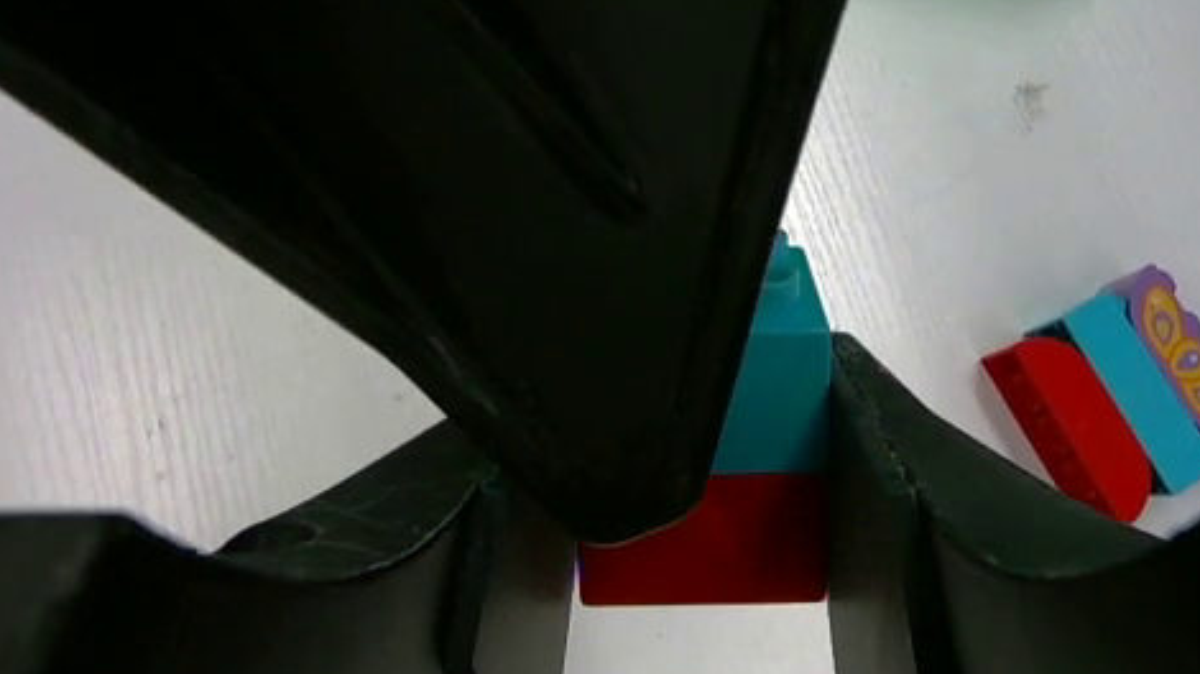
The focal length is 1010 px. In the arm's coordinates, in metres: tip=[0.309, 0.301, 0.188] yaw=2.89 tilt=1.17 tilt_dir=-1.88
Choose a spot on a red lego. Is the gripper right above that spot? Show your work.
Red lego: at (749, 547)
Spot straight below the gripper: (698, 351)
Gap right in the picture ~ 0.005 m
Gap up in the picture ~ -0.028 m
Picture right, in the arm's axes = (cos(yaw), sin(yaw)) = (cos(2.89), sin(2.89)) = (-0.969, 0.249)
Picture up, in the arm's axes = (-sin(yaw), cos(yaw)) = (-0.249, -0.969)
Move = gap right * picture right + gap up * picture up = 0.005 * (-0.969, 0.249) + (-0.028) * (-0.249, -0.969) = (0.002, 0.028) m
Goal = tip + move = (0.309, 0.301) + (0.002, 0.028) = (0.311, 0.329) m
Distance to move = sqrt(0.002**2 + 0.028**2) = 0.028 m
Lined up (within 0.02 m)? 0.028 >= 0.02, so no
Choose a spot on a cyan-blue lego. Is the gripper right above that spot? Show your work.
Cyan-blue lego: at (1180, 455)
Spot straight below the gripper: (698, 351)
Gap right in the picture ~ 0.164 m
Gap up in the picture ~ -0.004 m
Picture right, in the arm's axes = (cos(yaw), sin(yaw)) = (cos(2.89), sin(2.89)) = (-0.969, 0.249)
Picture up, in the arm's axes = (-sin(yaw), cos(yaw)) = (-0.249, -0.969)
Move = gap right * picture right + gap up * picture up = 0.164 * (-0.969, 0.249) + (-0.004) * (-0.249, -0.969) = (-0.158, 0.045) m
Goal = tip + move = (0.309, 0.301) + (-0.158, 0.045) = (0.151, 0.346) m
Distance to move = sqrt((-0.158)**2 + 0.045**2) = 0.164 m
Lined up (within 0.02 m)? 0.164 >= 0.02, so no
